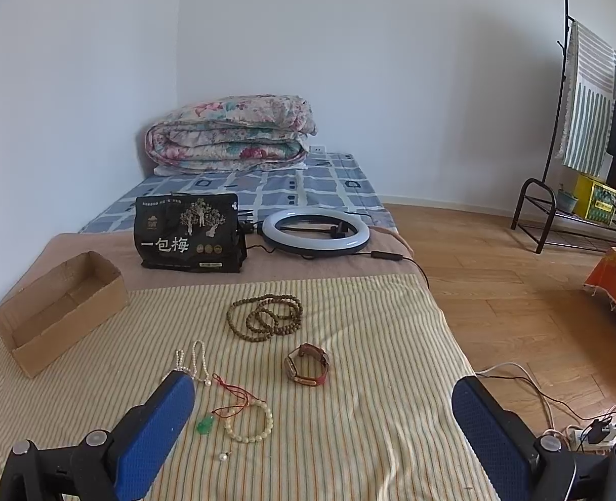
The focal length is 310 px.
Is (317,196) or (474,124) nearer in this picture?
(317,196)

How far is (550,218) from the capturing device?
1.360 m

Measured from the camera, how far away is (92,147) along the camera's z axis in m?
0.876

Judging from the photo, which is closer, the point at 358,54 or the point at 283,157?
the point at 283,157

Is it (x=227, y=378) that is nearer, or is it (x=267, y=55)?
(x=227, y=378)

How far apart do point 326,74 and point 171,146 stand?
92.2 cm

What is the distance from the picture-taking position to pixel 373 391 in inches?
14.55

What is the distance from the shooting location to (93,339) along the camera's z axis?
0.418 meters

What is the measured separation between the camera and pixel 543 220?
1.838 metres

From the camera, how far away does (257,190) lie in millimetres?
1097

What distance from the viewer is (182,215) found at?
0.584 meters

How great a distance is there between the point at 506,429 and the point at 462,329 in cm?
101.7

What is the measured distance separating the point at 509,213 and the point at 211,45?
2247mm

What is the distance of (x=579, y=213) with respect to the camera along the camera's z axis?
143.3 cm

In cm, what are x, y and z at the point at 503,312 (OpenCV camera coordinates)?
(75.1, 22.3, 100.9)

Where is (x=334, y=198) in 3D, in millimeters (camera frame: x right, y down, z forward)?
(90, -175, 1045)

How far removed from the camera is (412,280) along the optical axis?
0.585 meters

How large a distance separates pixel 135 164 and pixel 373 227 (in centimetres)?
108.1

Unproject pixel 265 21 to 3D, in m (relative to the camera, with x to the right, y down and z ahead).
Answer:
(-0.245, -1.283, 1.378)

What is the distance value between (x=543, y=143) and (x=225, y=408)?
239.1 centimetres

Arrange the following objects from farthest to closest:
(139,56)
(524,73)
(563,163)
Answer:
(524,73)
(563,163)
(139,56)

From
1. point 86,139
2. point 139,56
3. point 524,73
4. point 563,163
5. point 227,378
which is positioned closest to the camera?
point 227,378

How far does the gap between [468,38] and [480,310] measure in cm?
160.3
